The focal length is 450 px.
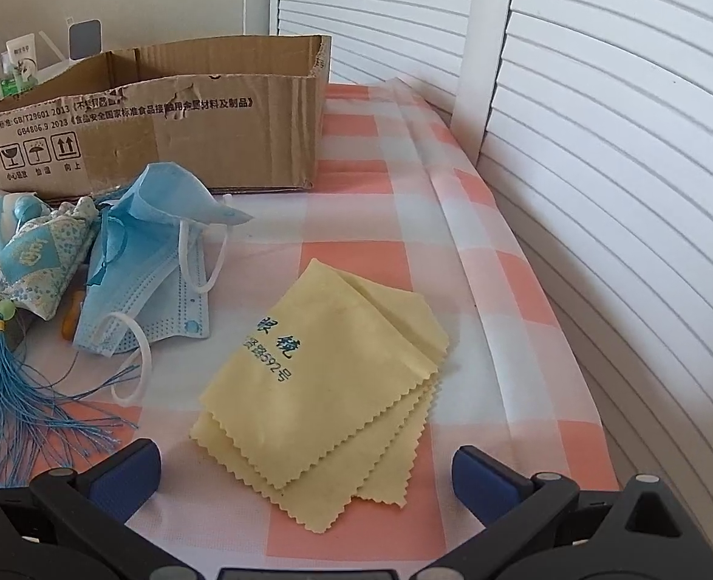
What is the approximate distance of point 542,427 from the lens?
165 mm

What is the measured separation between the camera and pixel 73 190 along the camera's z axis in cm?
26.5

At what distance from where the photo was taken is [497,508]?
10.1 cm

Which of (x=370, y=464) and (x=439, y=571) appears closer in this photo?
(x=439, y=571)

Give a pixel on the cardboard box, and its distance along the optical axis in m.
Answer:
[153,126], 0.244 m

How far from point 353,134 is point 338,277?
8.93 inches

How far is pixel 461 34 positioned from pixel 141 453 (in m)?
0.51

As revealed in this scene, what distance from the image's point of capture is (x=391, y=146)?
0.36 meters

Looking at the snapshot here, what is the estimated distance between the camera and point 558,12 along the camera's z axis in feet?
0.95

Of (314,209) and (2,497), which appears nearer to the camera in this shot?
(2,497)

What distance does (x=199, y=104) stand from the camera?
0.24m

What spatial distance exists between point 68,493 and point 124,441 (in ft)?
0.26

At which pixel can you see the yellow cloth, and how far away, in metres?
(323, 376), 0.160 metres

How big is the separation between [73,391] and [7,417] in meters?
0.03

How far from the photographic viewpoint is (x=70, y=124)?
23.4 cm

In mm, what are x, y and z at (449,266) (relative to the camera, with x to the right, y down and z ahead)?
(49, -13, 238)

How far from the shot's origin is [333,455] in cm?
14.3

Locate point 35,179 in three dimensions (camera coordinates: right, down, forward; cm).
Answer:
(-22.1, -8.5, 25.4)

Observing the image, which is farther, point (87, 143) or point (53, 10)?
point (53, 10)
